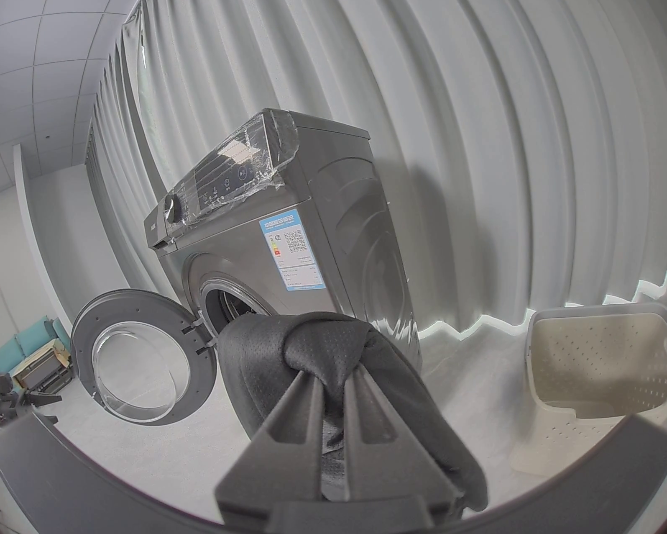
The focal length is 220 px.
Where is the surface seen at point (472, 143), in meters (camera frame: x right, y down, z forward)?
(0.458, -0.390, 0.565)

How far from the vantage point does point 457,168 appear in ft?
1.990

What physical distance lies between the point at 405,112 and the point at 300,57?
0.469m

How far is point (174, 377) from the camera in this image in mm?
526

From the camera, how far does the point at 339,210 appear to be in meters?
0.324

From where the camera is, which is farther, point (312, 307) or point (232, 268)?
point (232, 268)

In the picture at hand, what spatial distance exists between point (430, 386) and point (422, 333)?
277 mm

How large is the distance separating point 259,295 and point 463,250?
68.1 cm

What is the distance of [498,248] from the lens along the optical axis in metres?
0.665

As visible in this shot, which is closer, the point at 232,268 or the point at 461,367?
the point at 232,268

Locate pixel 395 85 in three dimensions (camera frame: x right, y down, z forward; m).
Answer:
(0.204, -0.576, 0.542)

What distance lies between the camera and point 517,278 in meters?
0.641

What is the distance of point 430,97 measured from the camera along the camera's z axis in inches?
20.27

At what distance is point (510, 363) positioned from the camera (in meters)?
0.614

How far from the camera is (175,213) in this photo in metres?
0.351

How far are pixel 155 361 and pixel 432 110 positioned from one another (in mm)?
1111

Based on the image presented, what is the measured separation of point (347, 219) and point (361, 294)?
0.409 feet

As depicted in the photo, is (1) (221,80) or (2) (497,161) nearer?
(2) (497,161)

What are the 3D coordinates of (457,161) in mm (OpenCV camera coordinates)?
(407, -334, 600)

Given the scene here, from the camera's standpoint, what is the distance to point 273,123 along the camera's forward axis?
0.216m

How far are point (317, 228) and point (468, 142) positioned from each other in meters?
0.662

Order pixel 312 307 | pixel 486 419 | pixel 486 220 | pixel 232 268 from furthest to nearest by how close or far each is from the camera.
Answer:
pixel 486 220 → pixel 486 419 → pixel 232 268 → pixel 312 307

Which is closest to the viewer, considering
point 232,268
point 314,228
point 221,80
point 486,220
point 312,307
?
point 314,228
